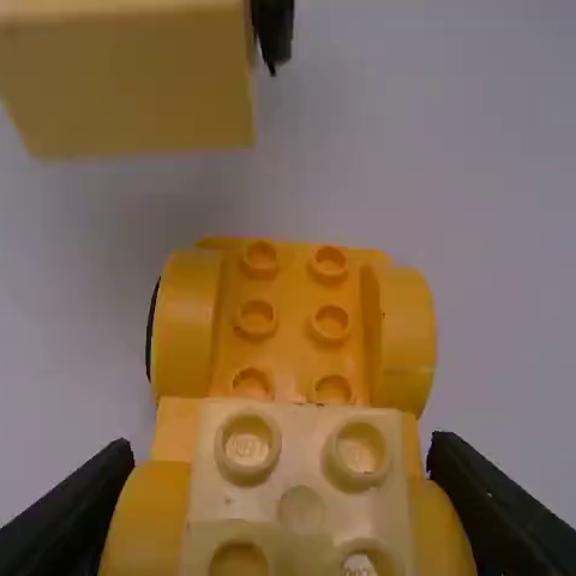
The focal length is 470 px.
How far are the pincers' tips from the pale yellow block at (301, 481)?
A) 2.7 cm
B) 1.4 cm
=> A)
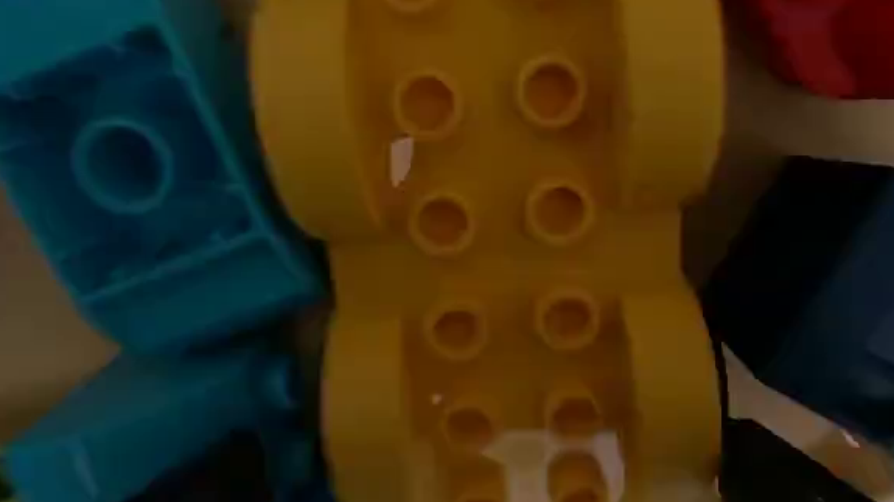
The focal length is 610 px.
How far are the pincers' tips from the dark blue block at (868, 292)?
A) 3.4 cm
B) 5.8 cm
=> B)
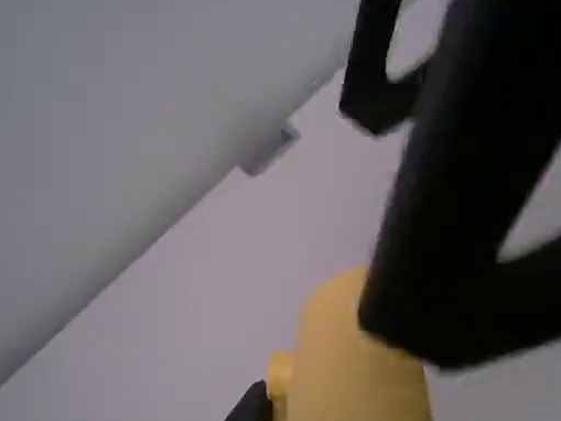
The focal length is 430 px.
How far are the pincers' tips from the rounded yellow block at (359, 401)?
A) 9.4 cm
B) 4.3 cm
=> B)
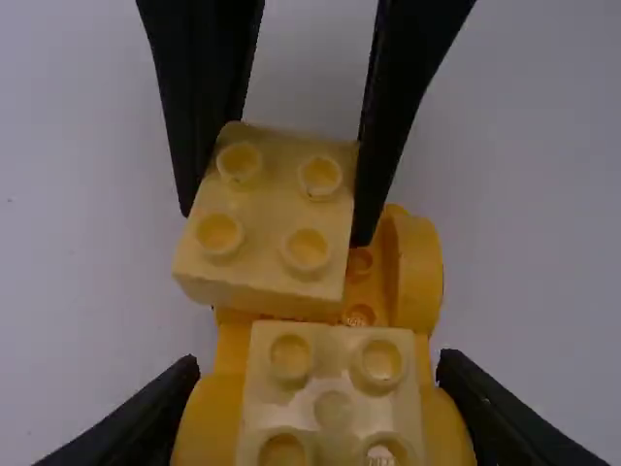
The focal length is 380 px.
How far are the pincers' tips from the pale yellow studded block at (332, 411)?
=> 2.8 cm
